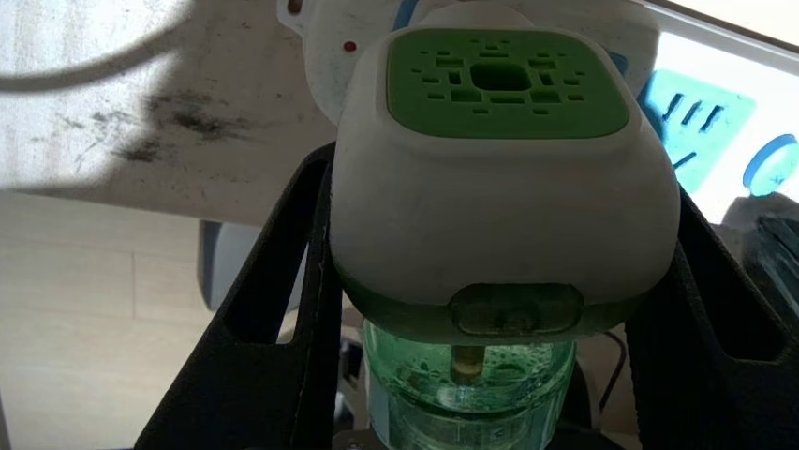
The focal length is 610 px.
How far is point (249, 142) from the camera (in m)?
0.183
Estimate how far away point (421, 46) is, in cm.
10.6
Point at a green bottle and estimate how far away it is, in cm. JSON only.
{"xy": [465, 402], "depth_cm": 11.6}
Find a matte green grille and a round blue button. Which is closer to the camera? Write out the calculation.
Matte green grille: at (481, 83), depth ≈ 10.3 cm
Round blue button: at (777, 158), depth ≈ 19.1 cm
Depths: 10.3 < 19.1
Closer: matte green grille
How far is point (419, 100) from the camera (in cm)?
9.3
